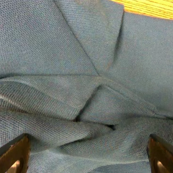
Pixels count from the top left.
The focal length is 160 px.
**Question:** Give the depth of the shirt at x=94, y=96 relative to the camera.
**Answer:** The camera is 5.1 in from the shirt at x=94, y=96.

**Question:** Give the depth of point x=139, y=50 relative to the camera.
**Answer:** The camera is 6.5 in from point x=139, y=50.

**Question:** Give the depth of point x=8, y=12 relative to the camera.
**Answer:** The camera is 3.8 in from point x=8, y=12.

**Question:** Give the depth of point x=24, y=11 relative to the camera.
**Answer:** The camera is 4.0 in from point x=24, y=11.

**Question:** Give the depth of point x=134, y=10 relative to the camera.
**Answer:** The camera is 6.4 in from point x=134, y=10.

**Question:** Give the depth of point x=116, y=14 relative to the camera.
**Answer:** The camera is 5.7 in from point x=116, y=14.

